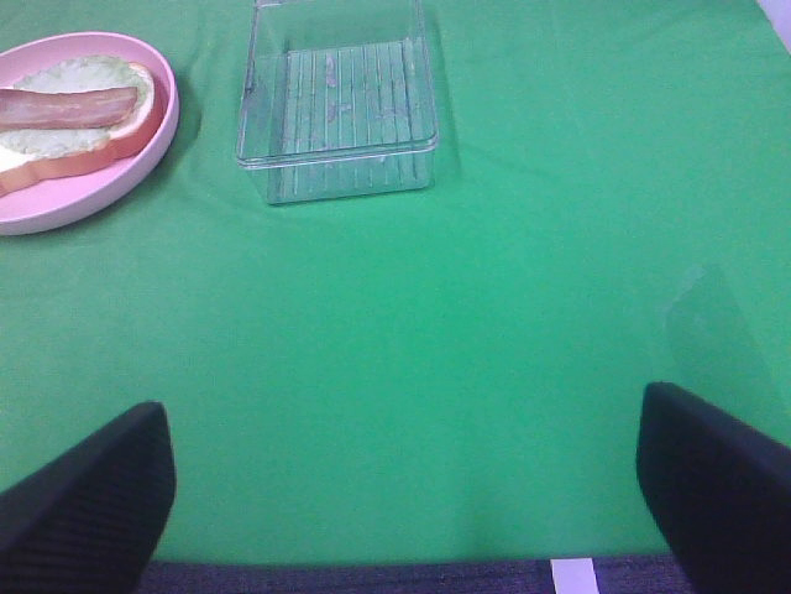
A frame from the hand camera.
Prompt: Is the tray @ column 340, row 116 less than 50 cm from where the fingers end?
Response: Yes

